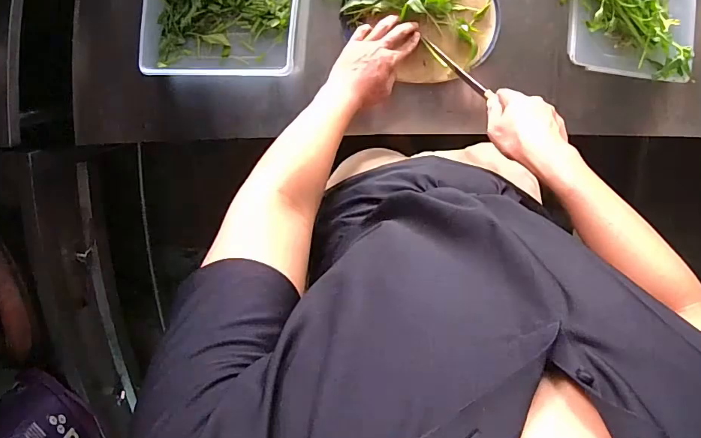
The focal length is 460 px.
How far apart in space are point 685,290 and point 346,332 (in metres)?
0.36

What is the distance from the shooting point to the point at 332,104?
578mm

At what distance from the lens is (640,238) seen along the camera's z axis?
1.389ft

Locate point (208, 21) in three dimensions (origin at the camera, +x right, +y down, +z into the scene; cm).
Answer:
(-26.0, -31.6, 71.0)

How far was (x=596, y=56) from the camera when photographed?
0.69m

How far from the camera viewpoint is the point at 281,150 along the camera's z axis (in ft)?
1.61

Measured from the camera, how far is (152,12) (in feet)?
2.26

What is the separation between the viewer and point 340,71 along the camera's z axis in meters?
0.65

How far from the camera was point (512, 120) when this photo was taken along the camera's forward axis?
0.54m

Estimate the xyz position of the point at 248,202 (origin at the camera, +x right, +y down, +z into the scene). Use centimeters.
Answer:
(-9.5, -1.3, 41.9)

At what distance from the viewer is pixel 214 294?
325 mm

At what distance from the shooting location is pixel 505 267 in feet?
1.05

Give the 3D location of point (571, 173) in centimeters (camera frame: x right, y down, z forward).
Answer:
(24.8, -5.0, 47.7)
